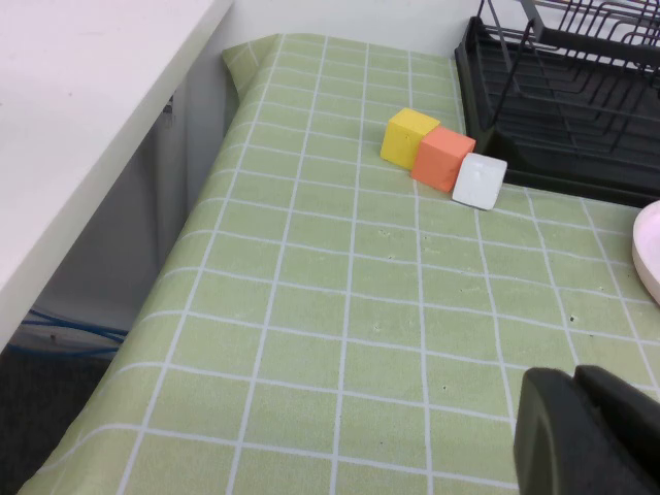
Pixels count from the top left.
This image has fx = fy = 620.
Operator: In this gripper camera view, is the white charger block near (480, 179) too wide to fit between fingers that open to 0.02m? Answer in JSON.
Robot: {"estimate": true}
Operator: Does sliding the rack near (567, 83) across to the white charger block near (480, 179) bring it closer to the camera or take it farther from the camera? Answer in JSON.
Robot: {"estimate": "closer"}
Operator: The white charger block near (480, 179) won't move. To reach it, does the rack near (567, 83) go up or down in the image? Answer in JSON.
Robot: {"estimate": "down"}
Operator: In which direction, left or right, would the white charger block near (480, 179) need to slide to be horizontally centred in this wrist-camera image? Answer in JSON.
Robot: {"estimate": "left"}
